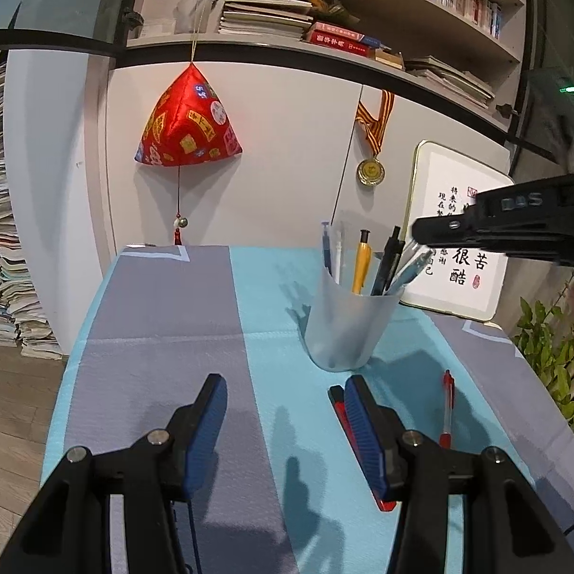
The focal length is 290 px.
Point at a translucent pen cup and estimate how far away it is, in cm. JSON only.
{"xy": [347, 322], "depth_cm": 23.7}
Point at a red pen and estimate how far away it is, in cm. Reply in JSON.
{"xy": [449, 384], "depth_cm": 27.5}
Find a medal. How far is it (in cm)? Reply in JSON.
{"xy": [370, 173], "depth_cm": 58.5}
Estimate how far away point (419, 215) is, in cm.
35.4
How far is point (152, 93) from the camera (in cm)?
39.8
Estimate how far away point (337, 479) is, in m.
0.19
